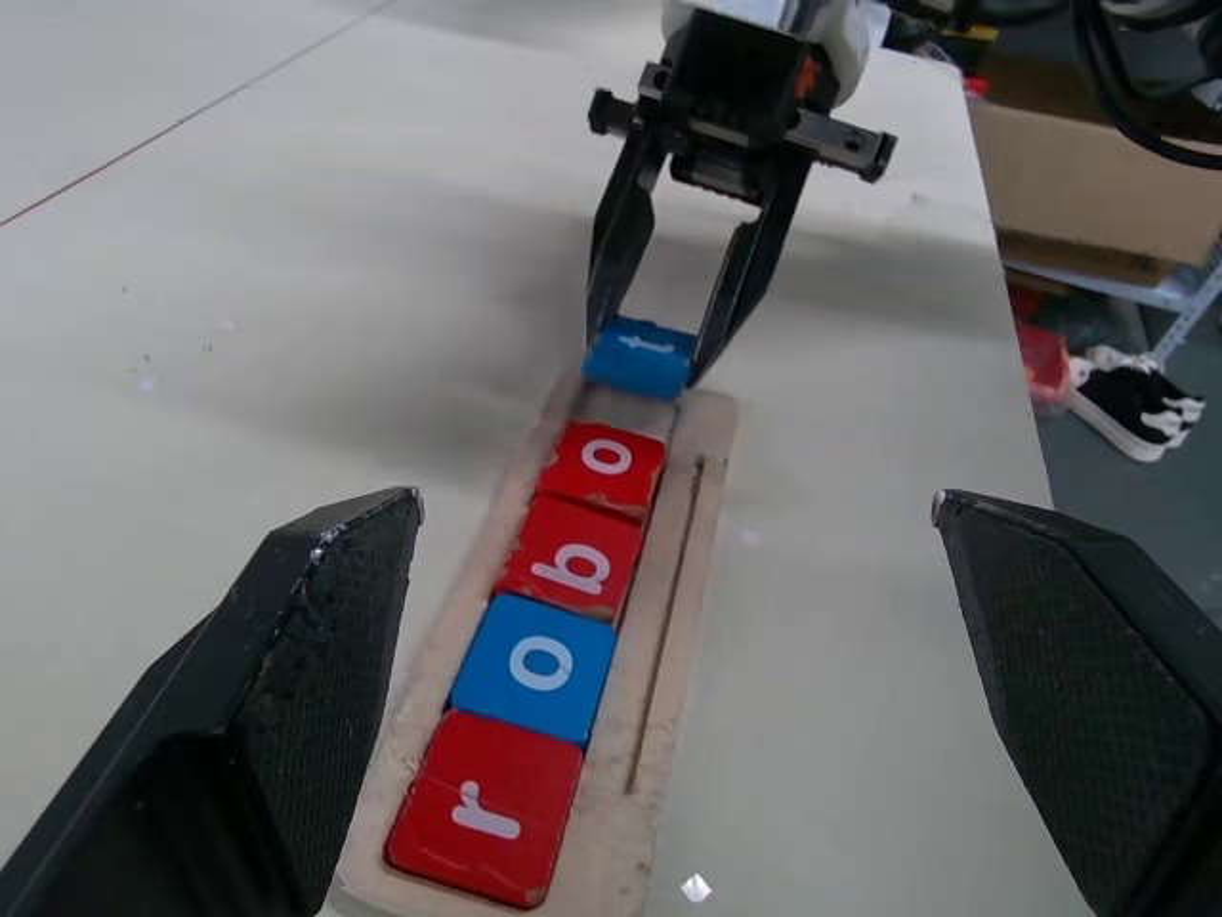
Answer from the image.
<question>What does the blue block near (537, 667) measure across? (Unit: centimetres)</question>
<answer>3.1</answer>
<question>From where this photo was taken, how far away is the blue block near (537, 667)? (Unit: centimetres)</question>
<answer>17.0</answer>
